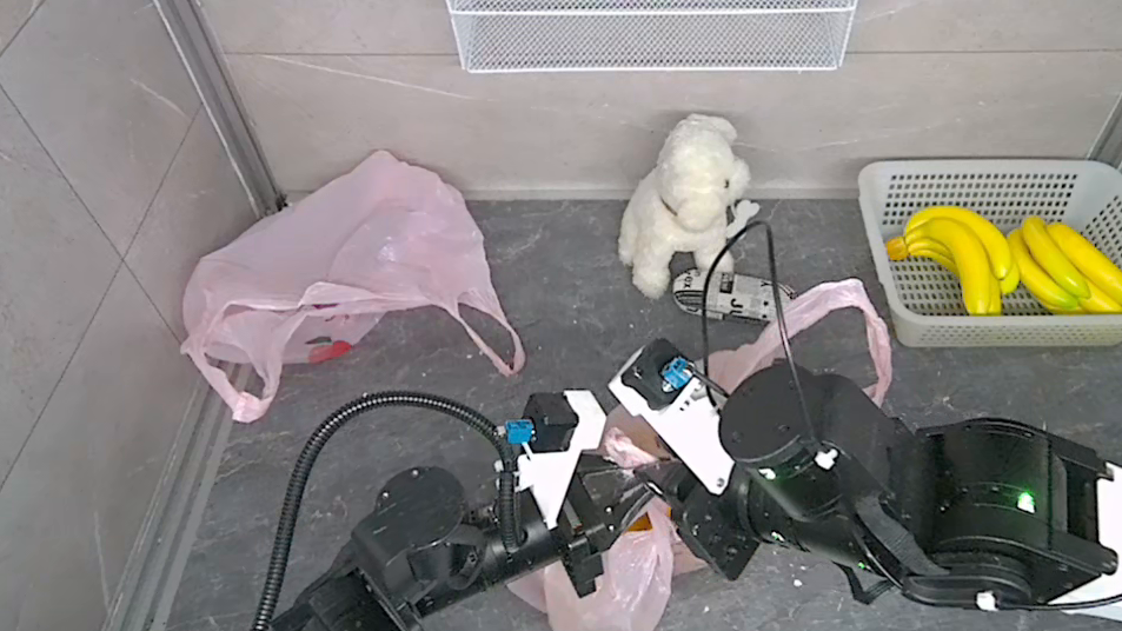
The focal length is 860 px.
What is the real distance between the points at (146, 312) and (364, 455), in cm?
30.5
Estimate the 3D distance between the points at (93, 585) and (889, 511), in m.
0.880
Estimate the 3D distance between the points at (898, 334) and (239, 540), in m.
0.788
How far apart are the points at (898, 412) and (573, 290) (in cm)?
43.3
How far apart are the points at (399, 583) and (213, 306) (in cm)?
53.8
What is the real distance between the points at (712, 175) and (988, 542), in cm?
64.7
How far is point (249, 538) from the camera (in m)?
0.909
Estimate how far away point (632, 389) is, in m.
0.503
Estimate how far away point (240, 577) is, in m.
0.886
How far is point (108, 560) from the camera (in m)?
0.908
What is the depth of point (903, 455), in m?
0.429
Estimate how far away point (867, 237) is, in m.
1.047
